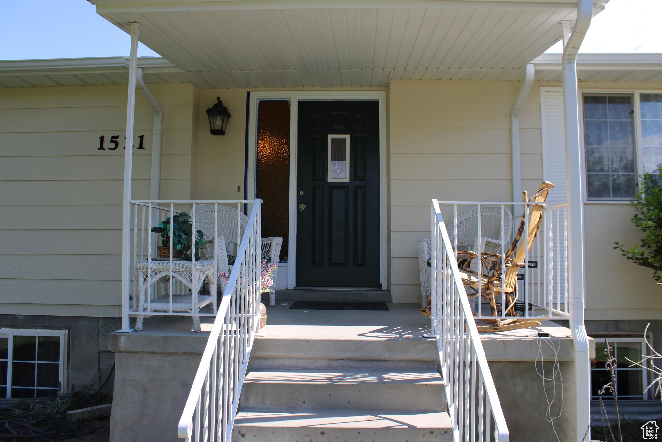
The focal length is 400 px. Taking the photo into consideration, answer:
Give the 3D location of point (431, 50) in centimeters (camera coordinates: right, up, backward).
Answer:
(81, 137, -320)

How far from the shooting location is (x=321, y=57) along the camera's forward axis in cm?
335

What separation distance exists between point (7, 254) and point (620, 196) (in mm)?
5909

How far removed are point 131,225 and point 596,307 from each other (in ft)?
14.2

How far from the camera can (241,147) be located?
3981 millimetres

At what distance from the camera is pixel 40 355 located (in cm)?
389

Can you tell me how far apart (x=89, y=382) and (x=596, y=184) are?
5.11 m

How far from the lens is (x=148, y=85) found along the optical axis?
3.94 m

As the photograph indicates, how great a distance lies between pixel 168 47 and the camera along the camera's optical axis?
309 centimetres

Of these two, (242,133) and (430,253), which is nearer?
(430,253)

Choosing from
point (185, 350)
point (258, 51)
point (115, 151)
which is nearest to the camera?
point (185, 350)

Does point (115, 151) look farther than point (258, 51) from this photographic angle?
Yes

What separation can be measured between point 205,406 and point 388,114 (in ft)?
10.4

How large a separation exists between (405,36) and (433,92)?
99 cm

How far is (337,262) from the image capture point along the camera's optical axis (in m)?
4.00

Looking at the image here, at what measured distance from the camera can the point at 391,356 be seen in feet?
7.77

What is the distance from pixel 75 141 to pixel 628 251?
5241 millimetres

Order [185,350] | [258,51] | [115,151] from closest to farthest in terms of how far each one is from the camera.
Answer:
1. [185,350]
2. [258,51]
3. [115,151]

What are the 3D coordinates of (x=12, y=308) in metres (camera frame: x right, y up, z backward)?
(-3.09, -0.85, -3.87)

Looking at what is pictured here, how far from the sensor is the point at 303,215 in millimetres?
4019

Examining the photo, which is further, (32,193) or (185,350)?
(32,193)

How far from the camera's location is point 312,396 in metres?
2.15

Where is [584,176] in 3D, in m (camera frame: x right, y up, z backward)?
(2.36, 0.42, -3.71)
